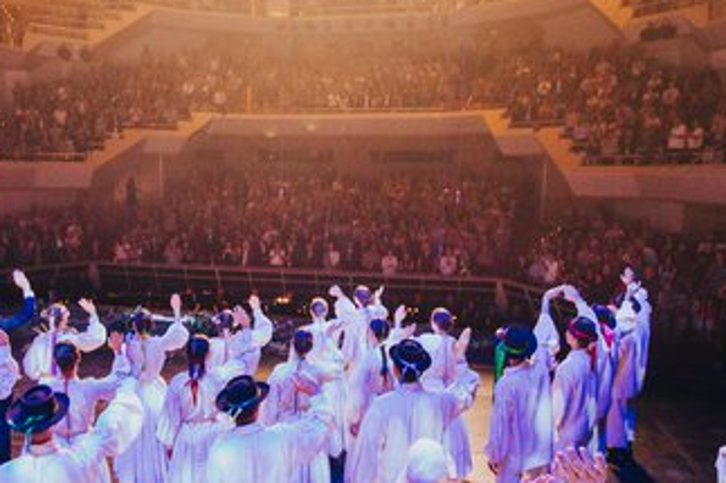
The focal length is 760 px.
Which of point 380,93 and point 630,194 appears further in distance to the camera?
point 380,93

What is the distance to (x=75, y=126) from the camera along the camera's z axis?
21542 mm

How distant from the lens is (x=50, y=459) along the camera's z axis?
405cm

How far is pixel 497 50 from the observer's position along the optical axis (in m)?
23.5

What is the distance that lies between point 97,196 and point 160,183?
2115 millimetres

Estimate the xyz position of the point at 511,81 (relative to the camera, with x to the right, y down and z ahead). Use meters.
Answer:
(3.94, -4.30, 21.52)

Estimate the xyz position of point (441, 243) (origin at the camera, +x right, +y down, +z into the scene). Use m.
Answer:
(1.79, 0.08, 18.24)

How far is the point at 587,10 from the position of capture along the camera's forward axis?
21999mm

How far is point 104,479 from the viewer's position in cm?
478

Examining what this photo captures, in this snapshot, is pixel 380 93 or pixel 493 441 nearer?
pixel 493 441

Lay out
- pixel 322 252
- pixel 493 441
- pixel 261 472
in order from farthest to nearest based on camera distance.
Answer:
1. pixel 322 252
2. pixel 493 441
3. pixel 261 472

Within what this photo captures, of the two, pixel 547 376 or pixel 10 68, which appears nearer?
pixel 547 376

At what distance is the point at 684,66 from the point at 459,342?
14.8 m

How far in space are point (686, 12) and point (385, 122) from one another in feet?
25.5

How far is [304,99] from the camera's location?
22993 millimetres

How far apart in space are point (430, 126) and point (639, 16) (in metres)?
5.87

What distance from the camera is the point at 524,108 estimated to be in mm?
20014

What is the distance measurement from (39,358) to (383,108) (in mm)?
15743

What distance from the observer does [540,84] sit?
2046 cm

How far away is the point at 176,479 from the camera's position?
5965mm

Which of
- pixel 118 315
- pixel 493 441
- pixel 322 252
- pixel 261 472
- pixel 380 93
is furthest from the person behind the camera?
pixel 380 93

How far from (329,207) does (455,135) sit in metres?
5.05

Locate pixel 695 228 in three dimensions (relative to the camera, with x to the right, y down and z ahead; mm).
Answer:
(7793, -278, 19042)
